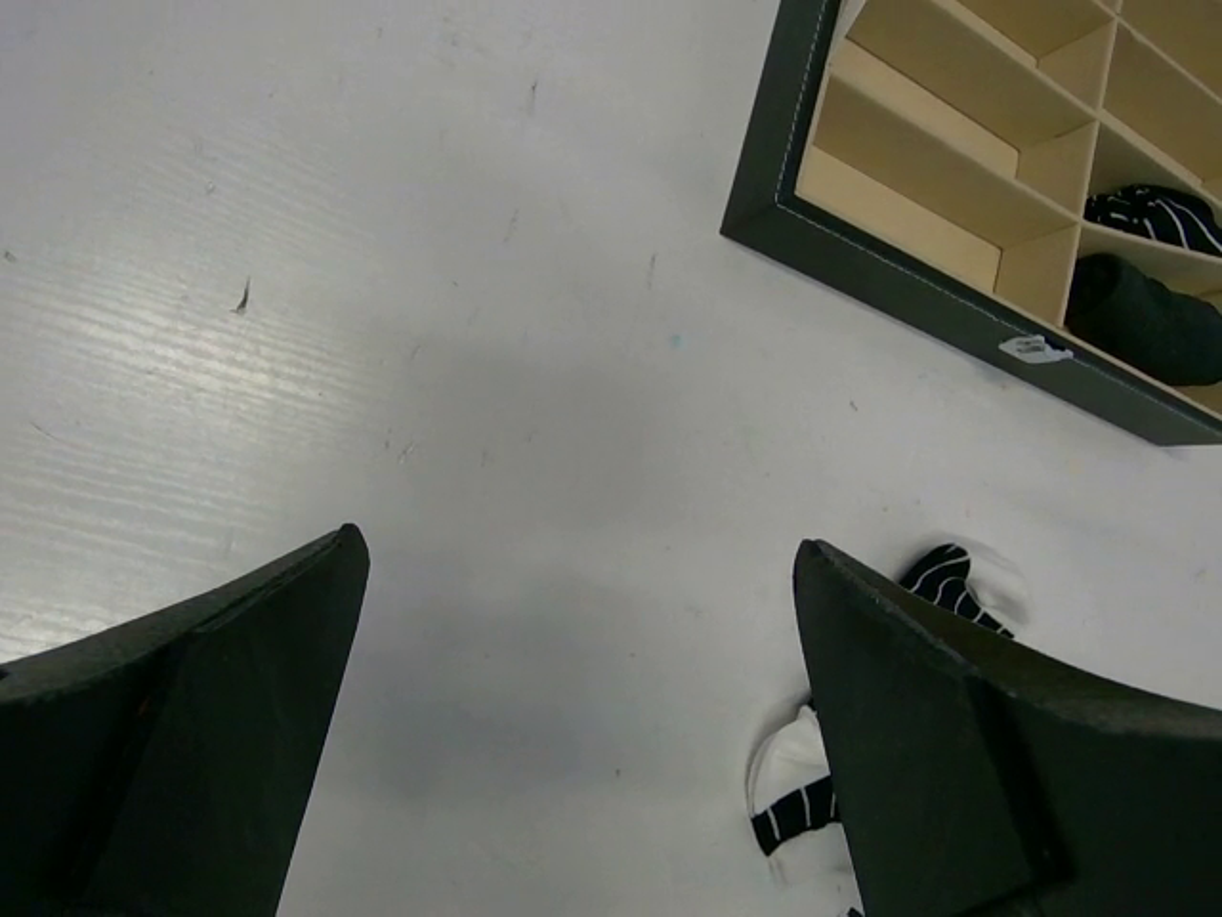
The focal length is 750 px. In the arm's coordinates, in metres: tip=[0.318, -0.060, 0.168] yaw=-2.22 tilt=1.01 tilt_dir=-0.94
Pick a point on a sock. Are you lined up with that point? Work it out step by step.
Sock: pixel (986, 597)
Going straight down, the gripper lands at: (429, 529)
Error right in the image ≈ 0.303 m
Error up in the image ≈ -0.036 m
Image right, in the arm's axes = (cos(yaw), sin(yaw)) = (cos(-2.22), sin(-2.22)) = (-0.605, -0.797)
Image up, in the arm's axes = (-sin(yaw), cos(yaw)) = (0.797, -0.605)
Move = error right × image right + error up × image up = 0.303 × (-0.605, -0.797) + (-0.036) × (0.797, -0.605) = (-0.212, -0.220) m
Goal = tip + move = (0.318, -0.060) + (-0.212, -0.220) = (0.106, -0.280) m
Distance to move = √((-0.212)² + (-0.220)²) = 0.306 m
Lined up (within 0.02 m)? 0.306 ≥ 0.02, so no
